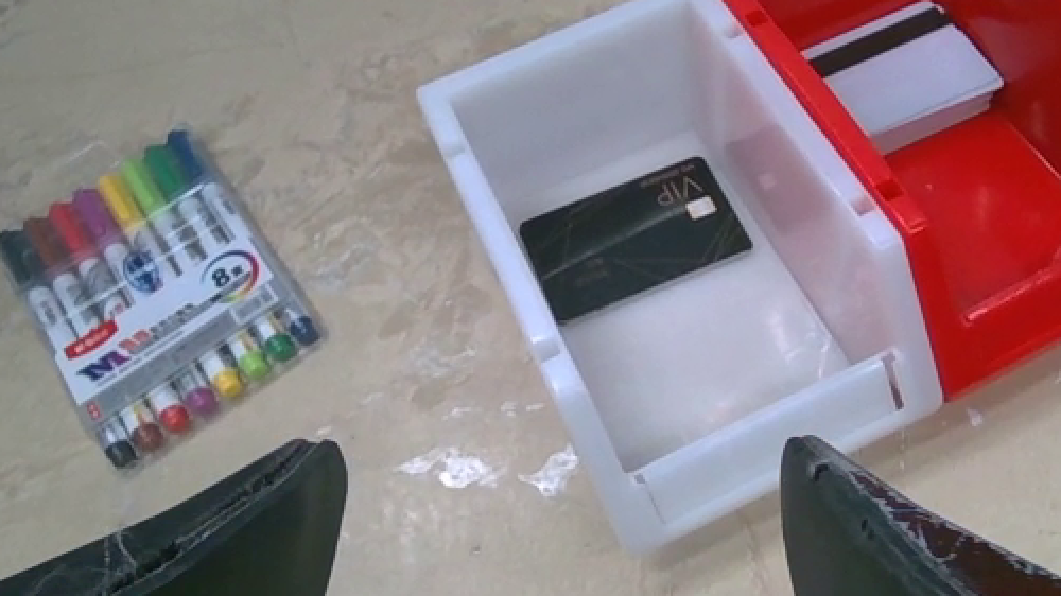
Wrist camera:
Looking through the camera, the black card is about 39 cm away.
Measured across, the marker pack at pixel (170, 310) comes to 10 cm.
From where the picture was taken, the white bin is about 36 cm away.
